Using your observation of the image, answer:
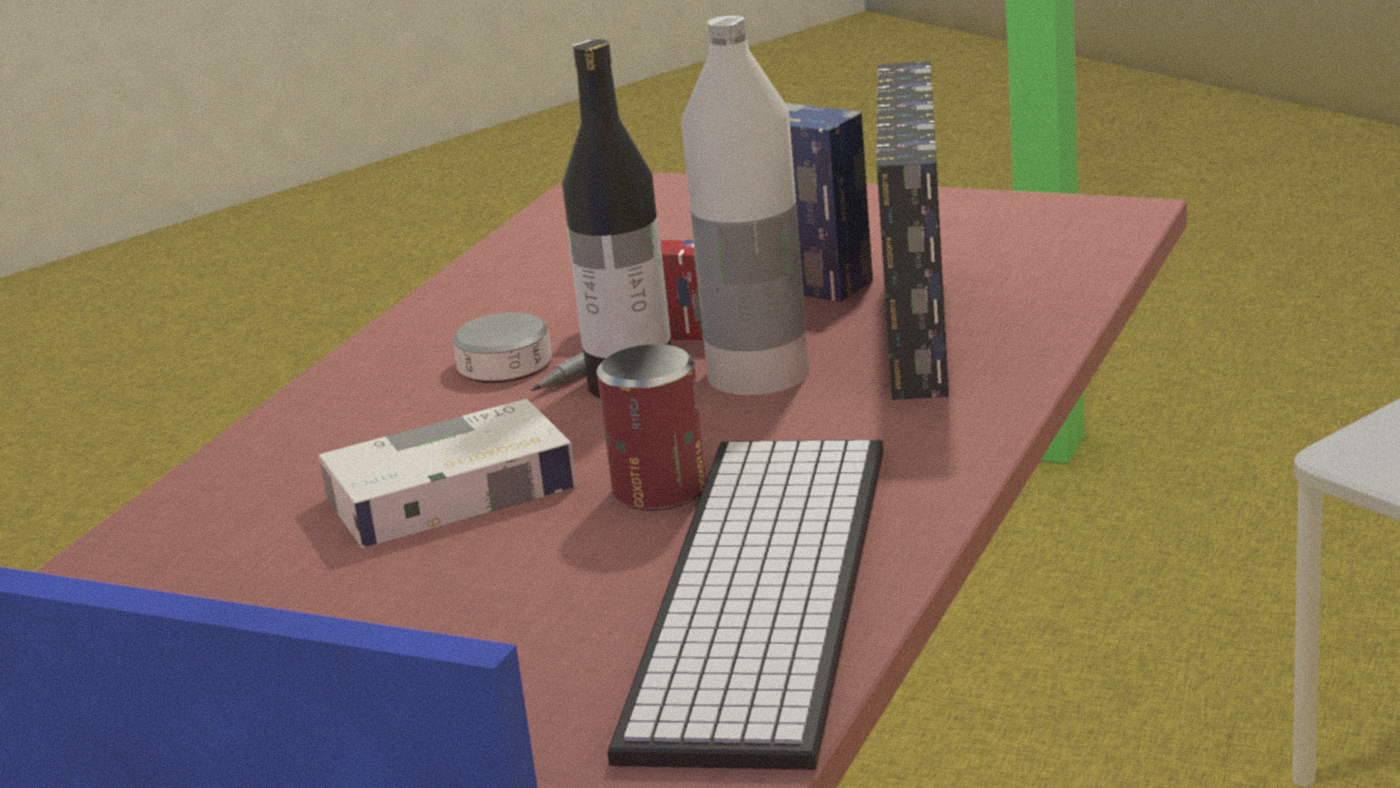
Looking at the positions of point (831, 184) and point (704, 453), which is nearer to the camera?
point (704, 453)

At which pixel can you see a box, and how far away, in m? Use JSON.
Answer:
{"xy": [911, 231], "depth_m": 1.760}

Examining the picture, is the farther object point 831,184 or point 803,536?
point 831,184

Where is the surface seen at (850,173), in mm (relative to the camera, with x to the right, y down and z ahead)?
(137, -200, 2001)

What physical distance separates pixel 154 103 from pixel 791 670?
4067 mm

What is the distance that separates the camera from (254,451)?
1.851 metres

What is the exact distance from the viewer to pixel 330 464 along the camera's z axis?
1.720 m

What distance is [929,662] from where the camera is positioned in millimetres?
3173

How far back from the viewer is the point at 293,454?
1.839 meters

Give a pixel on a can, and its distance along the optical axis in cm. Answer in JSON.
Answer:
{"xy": [652, 426], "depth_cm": 164.9}

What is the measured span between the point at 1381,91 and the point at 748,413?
368.5cm

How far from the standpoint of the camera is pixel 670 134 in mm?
5557

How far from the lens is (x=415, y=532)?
168.5 centimetres

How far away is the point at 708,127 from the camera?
5.806 feet

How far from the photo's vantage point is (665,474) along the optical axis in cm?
166.6

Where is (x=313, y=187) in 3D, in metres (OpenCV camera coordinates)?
(-0.954, -0.509, 5.441)

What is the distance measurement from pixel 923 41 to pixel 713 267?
14.483 feet

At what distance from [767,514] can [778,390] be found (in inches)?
10.03
